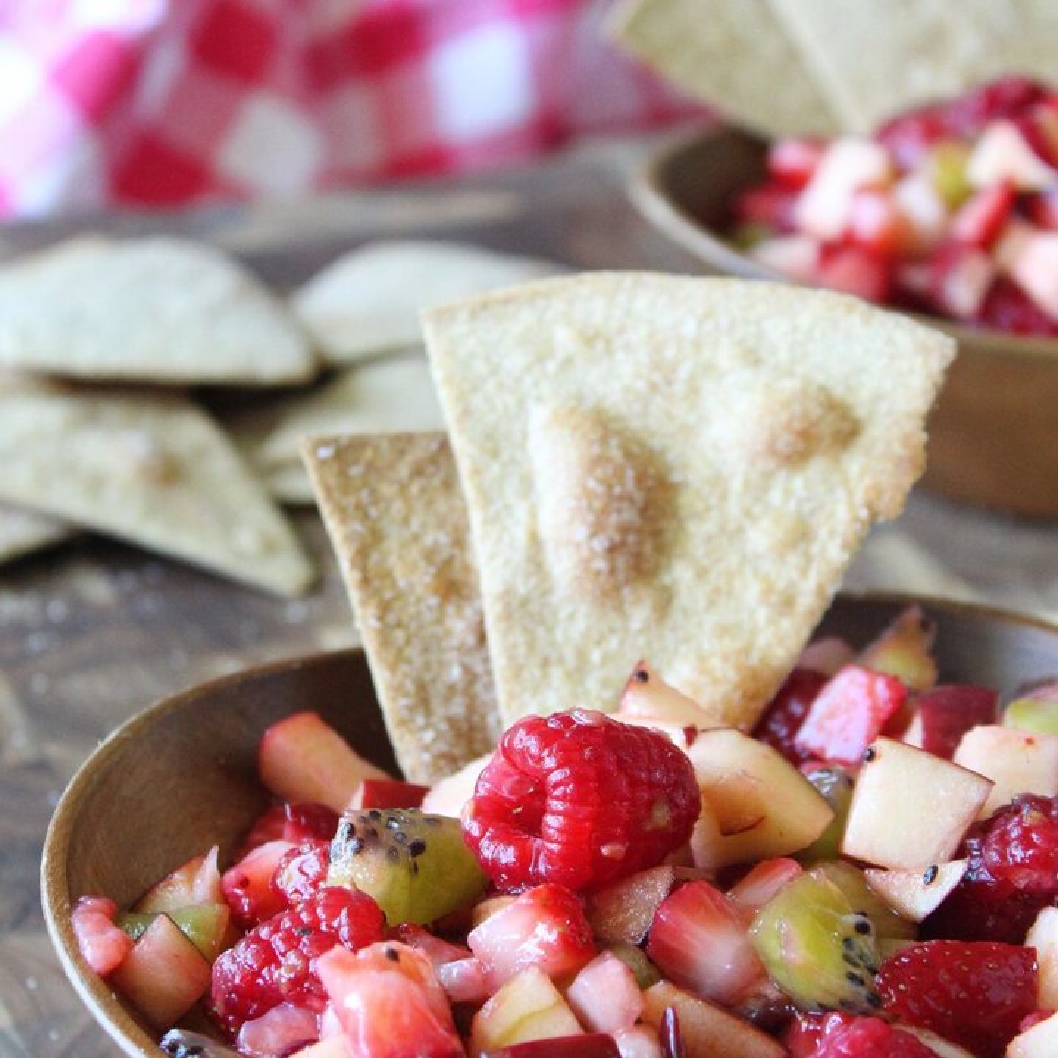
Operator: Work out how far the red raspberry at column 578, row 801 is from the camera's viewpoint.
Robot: 22.1 centimeters
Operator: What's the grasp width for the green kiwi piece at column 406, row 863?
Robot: 1.5 centimeters
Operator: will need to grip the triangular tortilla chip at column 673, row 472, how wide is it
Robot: 5.2 centimeters
